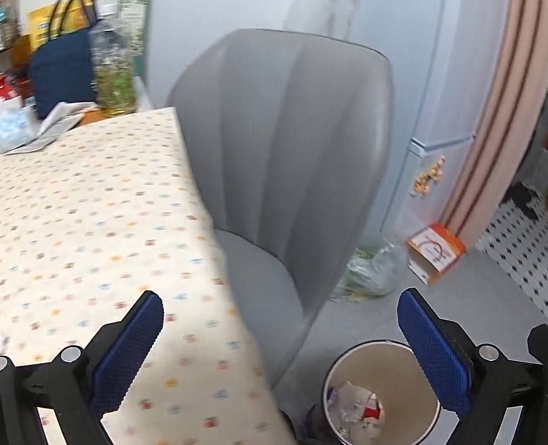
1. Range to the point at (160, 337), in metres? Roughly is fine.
Looks like 0.20 metres.
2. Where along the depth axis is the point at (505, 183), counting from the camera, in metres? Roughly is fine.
Close to 0.95 metres.
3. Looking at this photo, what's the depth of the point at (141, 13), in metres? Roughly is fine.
Its depth is about 0.64 metres.
